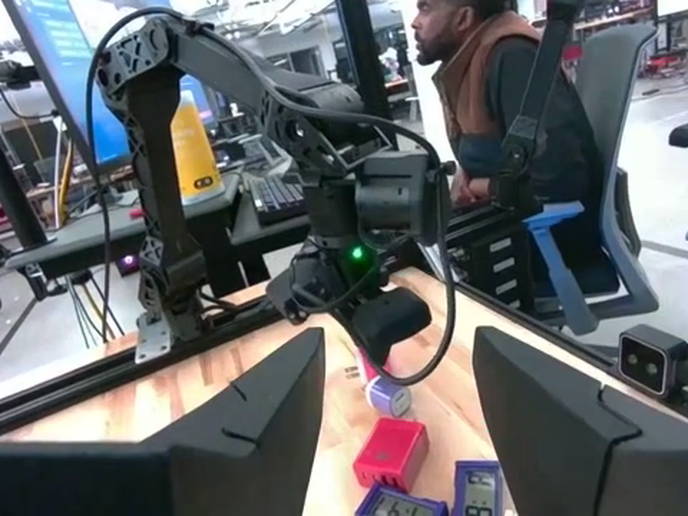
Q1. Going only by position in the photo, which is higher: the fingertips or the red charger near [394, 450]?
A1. The fingertips.

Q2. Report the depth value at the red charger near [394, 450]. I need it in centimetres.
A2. ~38.0 cm.

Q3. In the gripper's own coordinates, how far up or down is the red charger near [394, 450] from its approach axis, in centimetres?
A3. Down by 21.9 cm.

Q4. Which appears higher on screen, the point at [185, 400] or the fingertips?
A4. The fingertips.

